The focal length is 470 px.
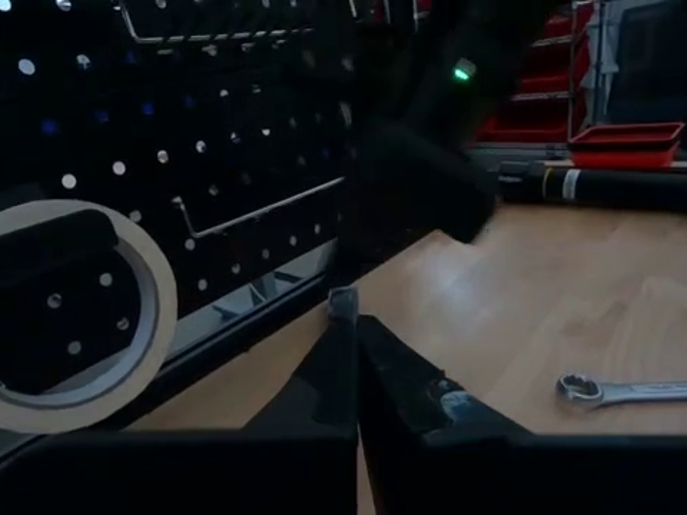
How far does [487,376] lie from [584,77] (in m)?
3.055

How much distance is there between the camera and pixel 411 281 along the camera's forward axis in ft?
1.406

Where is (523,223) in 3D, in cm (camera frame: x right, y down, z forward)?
(19.9, -3.7, 52.6)

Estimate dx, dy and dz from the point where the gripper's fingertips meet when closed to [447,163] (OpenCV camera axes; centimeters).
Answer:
(3.4, -5.4, 6.2)

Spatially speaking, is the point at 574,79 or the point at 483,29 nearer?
the point at 483,29

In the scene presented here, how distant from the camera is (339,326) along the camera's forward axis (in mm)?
100

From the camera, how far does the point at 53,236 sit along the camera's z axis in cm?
18.4

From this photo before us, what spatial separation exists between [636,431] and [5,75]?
1.230 feet

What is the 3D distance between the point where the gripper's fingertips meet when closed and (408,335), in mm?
240

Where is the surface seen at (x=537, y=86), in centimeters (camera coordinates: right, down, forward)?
(114.3, -101.1, 279.3)

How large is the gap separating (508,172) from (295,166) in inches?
12.58

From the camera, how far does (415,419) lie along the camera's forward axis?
64 millimetres

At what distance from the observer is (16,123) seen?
243 mm

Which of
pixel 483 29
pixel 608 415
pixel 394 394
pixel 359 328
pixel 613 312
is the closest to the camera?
pixel 394 394

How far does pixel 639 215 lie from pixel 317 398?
0.547 metres

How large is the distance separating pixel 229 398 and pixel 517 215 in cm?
40.8

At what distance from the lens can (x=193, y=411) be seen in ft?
0.955

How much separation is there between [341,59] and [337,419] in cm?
20.0

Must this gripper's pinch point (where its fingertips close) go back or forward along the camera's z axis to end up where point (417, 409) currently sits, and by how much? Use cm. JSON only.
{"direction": "back", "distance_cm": 4.4}

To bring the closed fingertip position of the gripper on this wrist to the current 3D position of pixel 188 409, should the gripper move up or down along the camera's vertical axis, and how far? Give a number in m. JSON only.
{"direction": "down", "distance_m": 0.079}

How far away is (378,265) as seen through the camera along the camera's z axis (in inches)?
18.50

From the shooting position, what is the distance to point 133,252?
0.709 feet

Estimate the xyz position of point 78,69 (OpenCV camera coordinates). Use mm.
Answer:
(-157, -111, 264)

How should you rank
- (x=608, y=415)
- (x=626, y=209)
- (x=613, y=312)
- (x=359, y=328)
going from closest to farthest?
(x=359, y=328)
(x=608, y=415)
(x=613, y=312)
(x=626, y=209)

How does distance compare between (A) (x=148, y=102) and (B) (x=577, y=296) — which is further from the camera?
(B) (x=577, y=296)

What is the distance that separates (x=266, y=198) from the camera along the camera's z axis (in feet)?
1.249

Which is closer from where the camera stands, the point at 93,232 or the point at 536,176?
the point at 93,232
